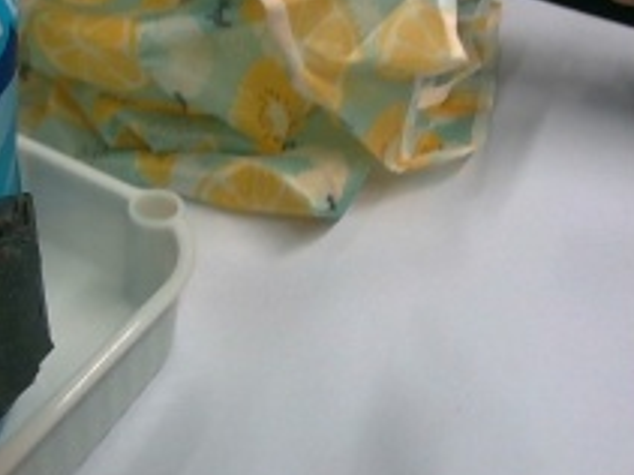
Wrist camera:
Where along the depth axis is point column 533, row 305, counting from the camera? A rough figure will do. Reply in plain English. Answer: Somewhere near 0.24 m.
Is point column 455, row 193 less than 0.1 m away from where the picture was taken? Return a boolean. Answer: false
What's the z-distance of point column 473, row 43 from the camera? A rough figure will do. Reply in plain English. Answer: About 0.33 m from the camera.
Point column 82, row 353 and point column 199, row 386: distance? A rough figure will do. Reply in plain English. Answer: roughly 0.04 m
What distance is there between point column 473, row 43 and point column 341, row 157? A rough figure will do. Reply in plain English. Answer: About 0.12 m, straight-line.
Camera-to-point column 82, row 353 range? A rough figure will do. Reply in plain English. Answer: About 0.19 m.
How far back from the lens is point column 587, row 187? A rough figure will do. Reply in plain English. Answer: Its depth is about 0.30 m.
distance camera point column 199, row 386
A rough figure will do. Reply in plain English. Answer: I'd estimate 0.19 m.
